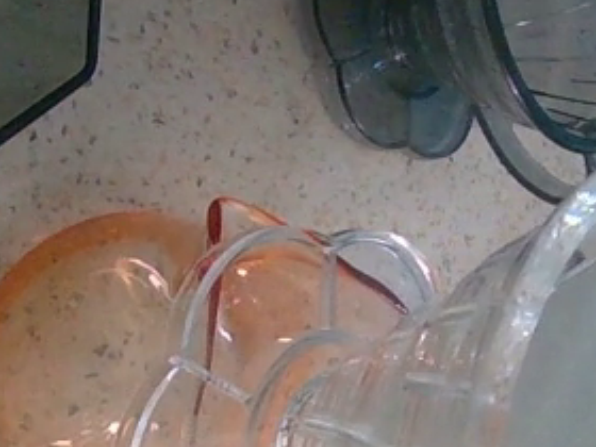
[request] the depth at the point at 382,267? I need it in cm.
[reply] around 18.6 cm
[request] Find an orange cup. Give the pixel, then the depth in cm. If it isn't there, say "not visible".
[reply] 47,424, 22.5 cm
